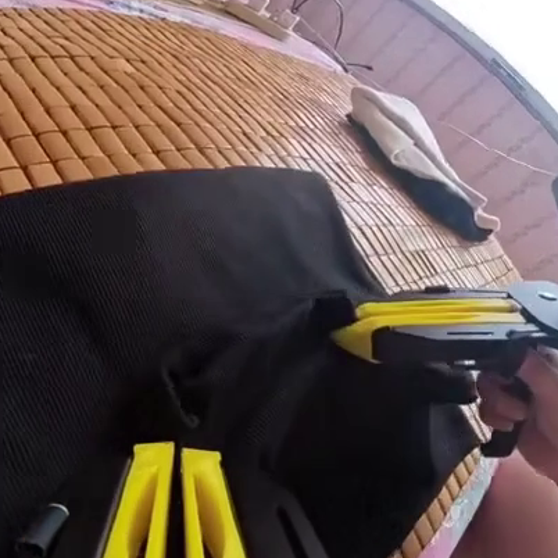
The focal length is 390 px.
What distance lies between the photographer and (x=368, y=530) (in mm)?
214

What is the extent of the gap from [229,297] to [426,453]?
0.193m

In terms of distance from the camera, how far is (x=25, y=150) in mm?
272

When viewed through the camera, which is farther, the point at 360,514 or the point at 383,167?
the point at 383,167

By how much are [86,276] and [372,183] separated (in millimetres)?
511

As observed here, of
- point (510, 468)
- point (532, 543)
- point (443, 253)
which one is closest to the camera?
point (532, 543)

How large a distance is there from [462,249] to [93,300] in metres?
0.698

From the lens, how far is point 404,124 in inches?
28.49

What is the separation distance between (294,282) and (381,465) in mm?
146

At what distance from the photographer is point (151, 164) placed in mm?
339

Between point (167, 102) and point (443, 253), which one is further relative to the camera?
point (443, 253)

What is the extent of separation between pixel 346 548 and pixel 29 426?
0.194 m

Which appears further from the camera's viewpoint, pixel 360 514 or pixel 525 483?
pixel 525 483

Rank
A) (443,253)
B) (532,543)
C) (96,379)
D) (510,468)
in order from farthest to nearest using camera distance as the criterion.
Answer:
(443,253), (510,468), (532,543), (96,379)

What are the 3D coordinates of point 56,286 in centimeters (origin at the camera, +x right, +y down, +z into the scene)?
(-11.7, -0.3, 19.2)

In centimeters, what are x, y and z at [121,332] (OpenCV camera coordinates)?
(-8.2, 2.5, 19.6)

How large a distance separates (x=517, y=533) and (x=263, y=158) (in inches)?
20.48

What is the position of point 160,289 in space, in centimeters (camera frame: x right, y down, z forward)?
(-6.8, 0.4, 22.4)

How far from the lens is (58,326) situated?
0.596 ft

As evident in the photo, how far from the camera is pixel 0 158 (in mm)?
254

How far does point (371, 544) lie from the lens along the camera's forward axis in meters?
0.209

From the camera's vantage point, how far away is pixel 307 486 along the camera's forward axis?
0.205 meters

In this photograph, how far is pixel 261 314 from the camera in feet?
0.852
